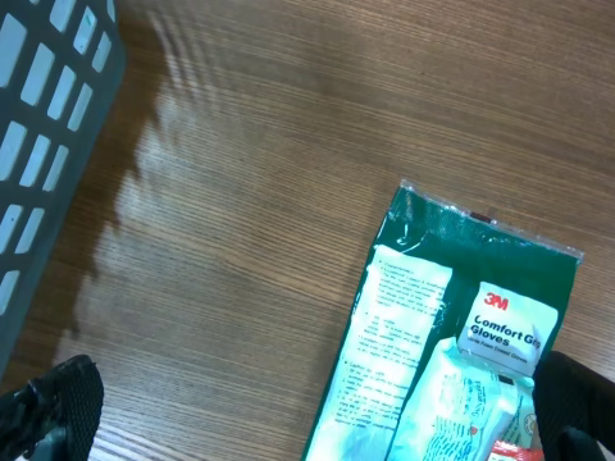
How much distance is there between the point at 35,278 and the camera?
0.268 m

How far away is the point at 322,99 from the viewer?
291 millimetres

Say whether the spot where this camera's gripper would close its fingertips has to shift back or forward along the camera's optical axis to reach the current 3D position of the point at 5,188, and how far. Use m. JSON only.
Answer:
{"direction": "forward", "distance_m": 0.101}

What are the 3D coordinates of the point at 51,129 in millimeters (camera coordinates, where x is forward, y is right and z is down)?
(218, -133, -52)

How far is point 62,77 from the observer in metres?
0.211

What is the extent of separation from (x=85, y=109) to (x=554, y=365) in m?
0.263

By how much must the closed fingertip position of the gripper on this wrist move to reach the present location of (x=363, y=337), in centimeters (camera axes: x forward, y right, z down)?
(17.0, 3.4, 3.4)

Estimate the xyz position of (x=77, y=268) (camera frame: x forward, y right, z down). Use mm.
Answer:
(282, -154, 25)

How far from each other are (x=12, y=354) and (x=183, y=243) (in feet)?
0.436

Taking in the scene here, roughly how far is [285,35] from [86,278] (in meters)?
0.216

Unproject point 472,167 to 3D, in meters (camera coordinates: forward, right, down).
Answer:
(0.288, 0.116, -0.045)

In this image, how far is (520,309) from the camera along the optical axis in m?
0.268

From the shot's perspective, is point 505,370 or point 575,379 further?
point 505,370

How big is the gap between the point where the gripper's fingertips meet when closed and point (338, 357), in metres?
0.178

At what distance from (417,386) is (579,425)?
0.195m

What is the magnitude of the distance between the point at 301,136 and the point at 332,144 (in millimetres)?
22

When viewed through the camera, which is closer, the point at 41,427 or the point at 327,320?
the point at 41,427

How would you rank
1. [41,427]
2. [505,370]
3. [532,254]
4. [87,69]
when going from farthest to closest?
[532,254]
[505,370]
[87,69]
[41,427]

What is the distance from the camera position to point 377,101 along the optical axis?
0.954 feet

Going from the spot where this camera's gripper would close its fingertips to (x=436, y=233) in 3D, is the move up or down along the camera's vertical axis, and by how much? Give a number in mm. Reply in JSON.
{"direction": "up", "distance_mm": 32}

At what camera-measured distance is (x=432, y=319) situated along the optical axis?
0.266 m

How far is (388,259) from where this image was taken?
0.272 metres

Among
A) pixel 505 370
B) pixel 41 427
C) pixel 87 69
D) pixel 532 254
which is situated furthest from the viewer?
pixel 532 254

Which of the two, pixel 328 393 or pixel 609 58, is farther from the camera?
pixel 609 58

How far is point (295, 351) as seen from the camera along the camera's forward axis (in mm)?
279

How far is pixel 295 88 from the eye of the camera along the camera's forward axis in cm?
29.1
